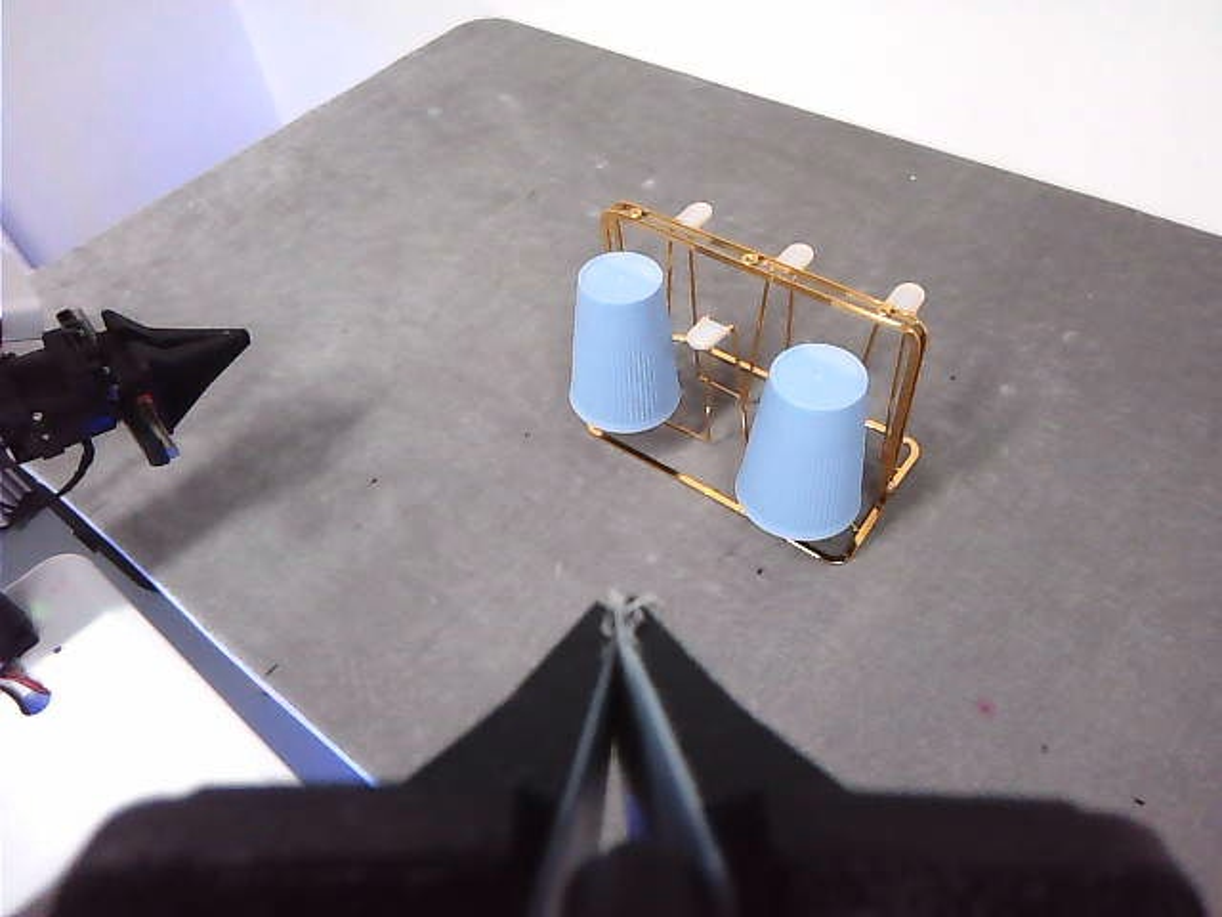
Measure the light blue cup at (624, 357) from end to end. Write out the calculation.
Real span ≈ 11.9 cm
Edge pixels: (624, 253), (624, 432)
Span in pixels = 432 - 253 = 179 px
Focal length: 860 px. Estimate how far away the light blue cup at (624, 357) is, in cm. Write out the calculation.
Distance from the camera = focal length · real span / span in pixels = 860 · 11.9 / 179 = 57.2 cm
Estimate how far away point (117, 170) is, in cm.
117.8
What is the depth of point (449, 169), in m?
0.896
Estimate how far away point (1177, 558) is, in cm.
56.0
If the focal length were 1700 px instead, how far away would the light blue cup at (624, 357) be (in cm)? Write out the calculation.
Distance from the camera = focal length · real span / span in pixels = 1700 · 11.9 / 179 = 113.0 cm
